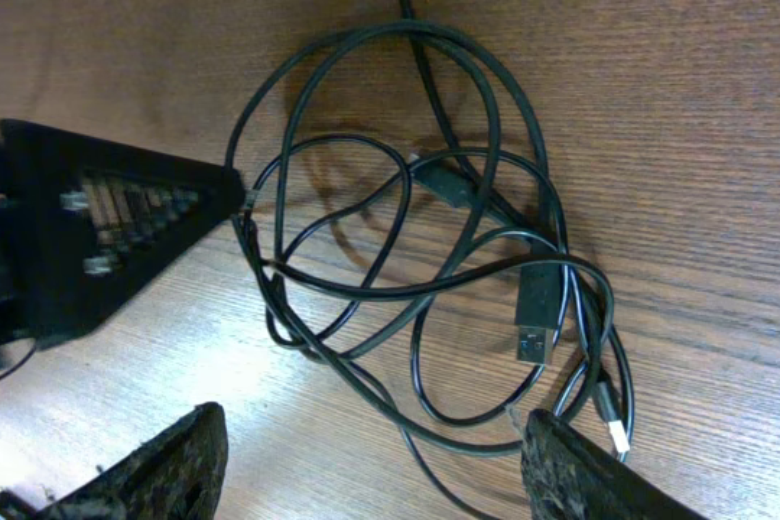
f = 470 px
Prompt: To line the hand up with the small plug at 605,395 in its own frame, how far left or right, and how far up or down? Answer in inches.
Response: right: 3.4 inches, down: 1.9 inches

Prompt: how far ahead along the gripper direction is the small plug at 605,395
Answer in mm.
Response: around 68 millimetres

